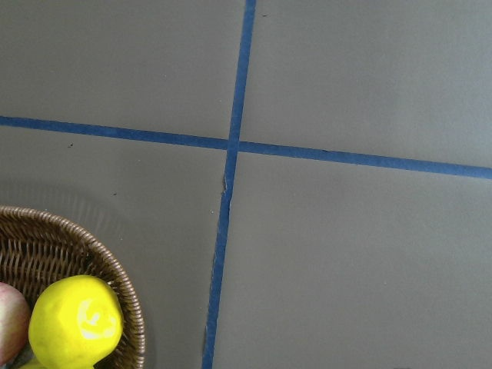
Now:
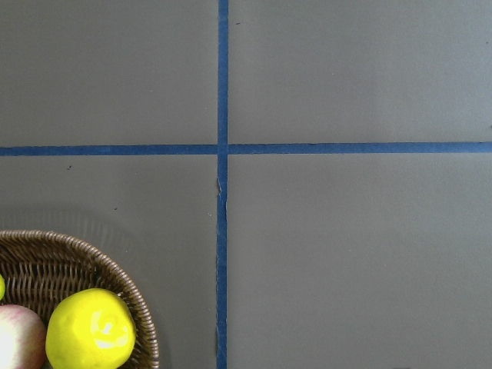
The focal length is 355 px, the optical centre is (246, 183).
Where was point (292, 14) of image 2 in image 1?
[322, 12]
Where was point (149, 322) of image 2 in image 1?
[138, 316]
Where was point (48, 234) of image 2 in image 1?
[41, 215]
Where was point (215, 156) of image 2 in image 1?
[224, 152]
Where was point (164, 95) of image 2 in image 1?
[178, 82]
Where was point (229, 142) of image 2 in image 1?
[241, 139]
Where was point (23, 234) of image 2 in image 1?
[16, 211]
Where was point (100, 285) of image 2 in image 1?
[90, 271]
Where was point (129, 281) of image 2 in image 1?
[122, 272]
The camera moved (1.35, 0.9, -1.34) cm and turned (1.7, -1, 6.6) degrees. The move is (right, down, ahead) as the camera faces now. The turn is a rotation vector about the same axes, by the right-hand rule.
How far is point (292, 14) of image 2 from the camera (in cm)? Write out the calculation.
Match in image 1: (322, 12)
Lens distortion: small
Corrected for the turn = (322, 12) rotated by (-1.7, 1, -6.6) degrees = (308, 16)
Disparity in x = 308 - 292 = 16 px
Pixels from centre = 308 - 246 = 62 px
Depth = (focal length × move right - pixels from centre × move ahead) / disparity = (355 × 1.35 - 62 × (-1.34)) / 16 = (479.25 - (-83.08)) / 16 = 562.33 / 16 = 35.1 cm
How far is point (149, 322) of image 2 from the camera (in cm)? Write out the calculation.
Match in image 1: (138, 316)
Lens distortion: small
Corrected for the turn = (138, 316) rotated by (-1.7, 1, -6.6) degrees = (160, 339)
Disparity in y = 339 - 322 = 17 px
Pixels from centre = 339 - 183 = 156 px
Depth = (focal length × move down - pixels from centre × move ahead) / disparity = (355 × 0.9 - 156 × (-1.34)) / 17 = (319.5 - (-209.04)) / 17 = 528.54 / 17 = 31.1 cm
